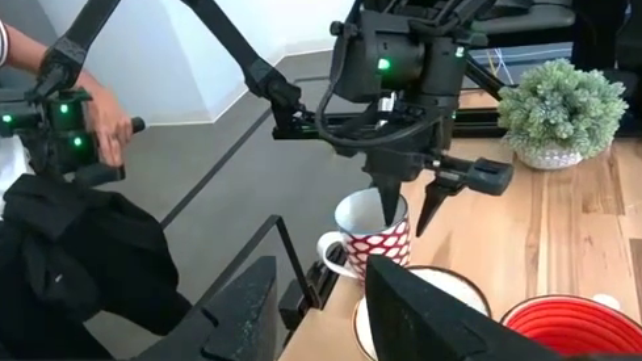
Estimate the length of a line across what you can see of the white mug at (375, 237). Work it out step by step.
Actual span ≈ 8.8 cm
Edge pixels: (336, 224), (409, 248)
Span in pixels = √((409 − 336)² + (248 − 224)²) = 77 px
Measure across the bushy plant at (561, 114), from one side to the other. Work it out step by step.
Actual span ≈ 11.5 cm
Edge pixels: (559, 145), (565, 60)
Span in pixels = √((565 − 559)² + (145 − 60)²) = 85 px
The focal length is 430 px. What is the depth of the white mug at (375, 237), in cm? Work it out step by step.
Distance from the camera = focal length × actual span ÷ span in pixels = 430 × 8.8 ÷ 77 = 49.1 cm
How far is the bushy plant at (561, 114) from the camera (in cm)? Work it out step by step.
Distance from the camera = focal length × actual span ÷ span in pixels = 430 × 11.5 ÷ 85 = 58.2 cm
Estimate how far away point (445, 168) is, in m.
0.424
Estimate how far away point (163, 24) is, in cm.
300.0
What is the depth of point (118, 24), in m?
3.100
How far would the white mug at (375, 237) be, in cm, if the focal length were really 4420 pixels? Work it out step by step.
Distance from the camera = focal length × actual span ÷ span in pixels = 4420 × 8.8 ÷ 77 = 505.1 cm
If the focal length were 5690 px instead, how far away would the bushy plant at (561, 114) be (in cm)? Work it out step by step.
Distance from the camera = focal length × actual span ÷ span in pixels = 5690 × 11.5 ÷ 85 = 769.8 cm
